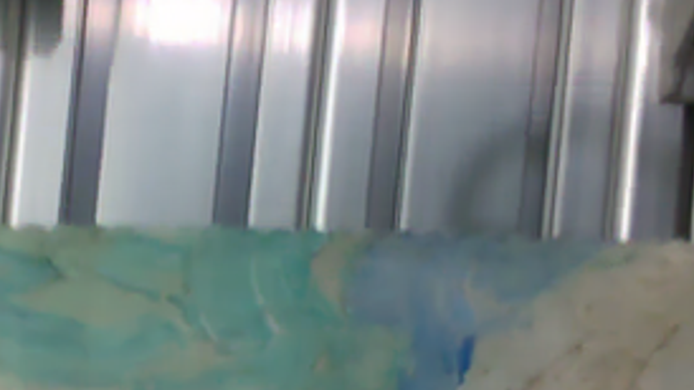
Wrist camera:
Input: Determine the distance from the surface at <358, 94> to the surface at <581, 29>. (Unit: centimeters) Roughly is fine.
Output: Approximately 6 cm.
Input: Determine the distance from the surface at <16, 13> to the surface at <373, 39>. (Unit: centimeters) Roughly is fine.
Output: Approximately 10 cm.
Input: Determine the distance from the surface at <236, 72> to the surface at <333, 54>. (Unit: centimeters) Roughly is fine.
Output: Approximately 3 cm.
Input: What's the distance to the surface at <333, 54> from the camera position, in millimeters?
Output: About 320 mm from the camera.
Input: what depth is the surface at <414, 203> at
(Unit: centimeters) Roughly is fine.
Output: 32 cm.
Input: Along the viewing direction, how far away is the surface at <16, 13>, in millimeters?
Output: Depth: 306 mm.
